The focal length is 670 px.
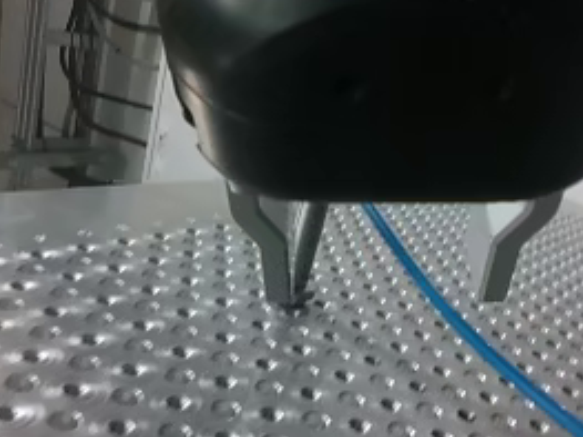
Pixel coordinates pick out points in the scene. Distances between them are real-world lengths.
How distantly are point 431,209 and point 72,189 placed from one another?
25.7 centimetres

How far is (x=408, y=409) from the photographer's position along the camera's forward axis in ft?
0.733

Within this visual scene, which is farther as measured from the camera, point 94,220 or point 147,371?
point 94,220

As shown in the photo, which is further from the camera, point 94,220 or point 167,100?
point 167,100

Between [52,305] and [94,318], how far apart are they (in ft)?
0.048

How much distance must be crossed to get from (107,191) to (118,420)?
18.7cm

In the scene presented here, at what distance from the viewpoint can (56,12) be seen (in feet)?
6.189

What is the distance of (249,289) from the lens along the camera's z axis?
0.283m

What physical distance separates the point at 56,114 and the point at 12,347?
1954mm

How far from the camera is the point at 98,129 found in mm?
2093

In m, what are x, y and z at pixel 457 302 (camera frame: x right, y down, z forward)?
(0.083, 0.042, 0.329)

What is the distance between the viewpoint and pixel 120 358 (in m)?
0.213

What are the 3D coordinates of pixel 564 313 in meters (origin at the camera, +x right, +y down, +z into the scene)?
(0.145, 0.051, 0.348)

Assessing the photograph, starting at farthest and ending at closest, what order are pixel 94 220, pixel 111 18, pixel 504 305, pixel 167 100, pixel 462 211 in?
pixel 111 18, pixel 167 100, pixel 462 211, pixel 504 305, pixel 94 220

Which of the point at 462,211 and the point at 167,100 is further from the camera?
the point at 167,100

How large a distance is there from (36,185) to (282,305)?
190.3 centimetres

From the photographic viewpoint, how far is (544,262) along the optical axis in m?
0.430

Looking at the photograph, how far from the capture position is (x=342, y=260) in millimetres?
344

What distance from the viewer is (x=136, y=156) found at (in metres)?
2.081

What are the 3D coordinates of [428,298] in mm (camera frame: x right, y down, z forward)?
(67, 39, 322)

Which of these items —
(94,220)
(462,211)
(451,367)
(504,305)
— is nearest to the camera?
(451,367)

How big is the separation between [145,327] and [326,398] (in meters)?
0.068

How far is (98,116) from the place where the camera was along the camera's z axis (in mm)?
2106
